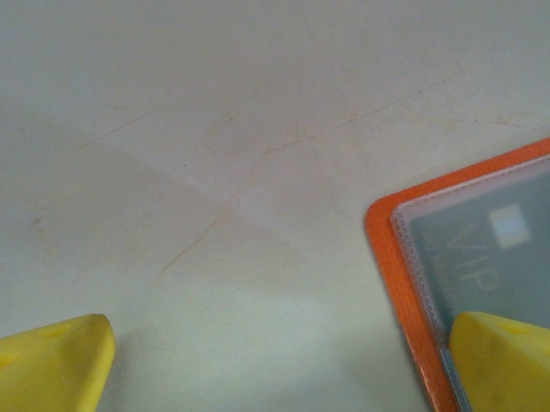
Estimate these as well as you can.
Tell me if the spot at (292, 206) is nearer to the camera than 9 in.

Yes

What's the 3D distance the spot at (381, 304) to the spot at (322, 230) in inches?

Approximately 1.1 in.

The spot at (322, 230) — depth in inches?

The camera is 4.1 in from the spot at (322, 230).

